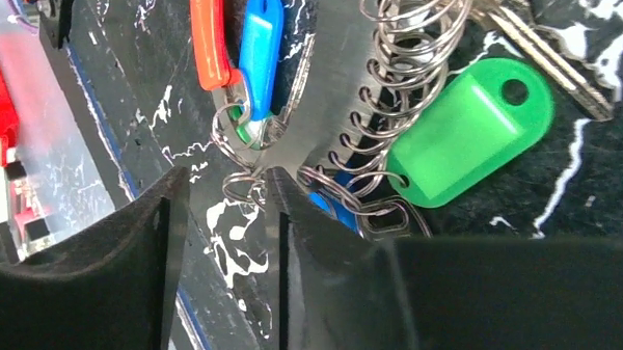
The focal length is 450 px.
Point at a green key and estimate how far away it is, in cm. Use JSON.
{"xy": [487, 119], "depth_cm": 10.1}
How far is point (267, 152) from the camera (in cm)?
16.6
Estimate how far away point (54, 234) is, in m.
0.660
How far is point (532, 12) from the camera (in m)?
0.093
